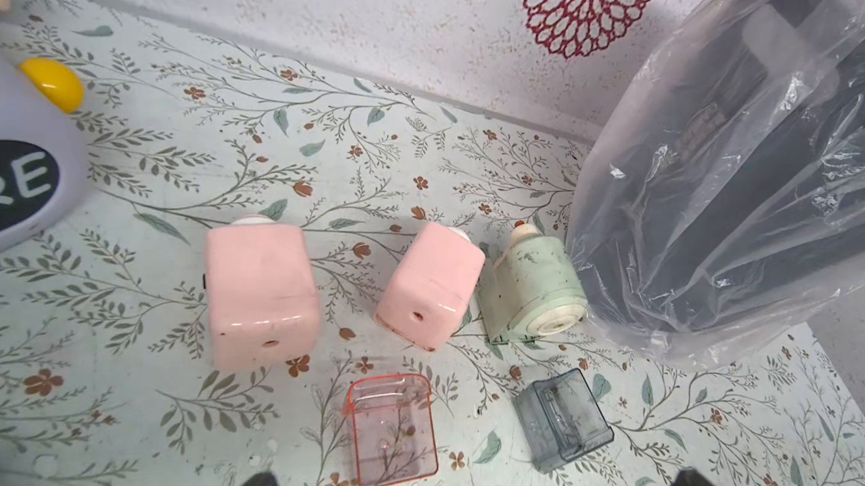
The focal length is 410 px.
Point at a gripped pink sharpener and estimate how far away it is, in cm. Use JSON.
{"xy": [260, 283], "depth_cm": 21.6}
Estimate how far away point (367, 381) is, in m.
0.263
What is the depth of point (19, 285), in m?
0.237
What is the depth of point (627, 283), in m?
0.352
